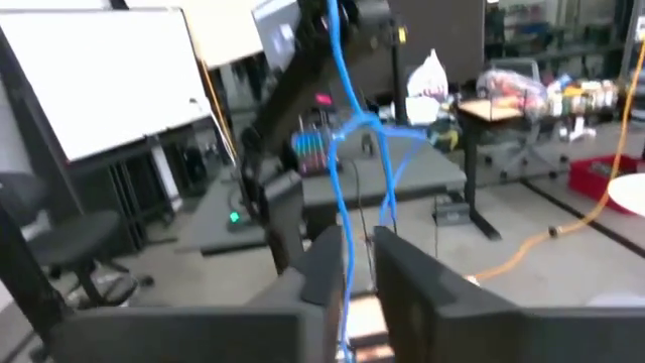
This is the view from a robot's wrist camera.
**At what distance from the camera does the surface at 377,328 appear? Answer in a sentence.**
Seen from the camera, the surface at 377,328 lies at a depth of 68.5 centimetres.

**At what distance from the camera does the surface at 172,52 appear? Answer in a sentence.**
Seen from the camera, the surface at 172,52 lies at a depth of 257.2 centimetres.

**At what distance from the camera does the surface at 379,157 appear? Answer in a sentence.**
Seen from the camera, the surface at 379,157 lies at a depth of 100.3 centimetres.

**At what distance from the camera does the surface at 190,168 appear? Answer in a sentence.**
Seen from the camera, the surface at 190,168 lies at a depth of 329.0 centimetres.

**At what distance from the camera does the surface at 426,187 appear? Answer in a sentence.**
Seen from the camera, the surface at 426,187 lies at a depth of 82.0 centimetres.

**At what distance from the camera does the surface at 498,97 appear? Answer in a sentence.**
Seen from the camera, the surface at 498,97 lies at a depth of 202.7 centimetres.

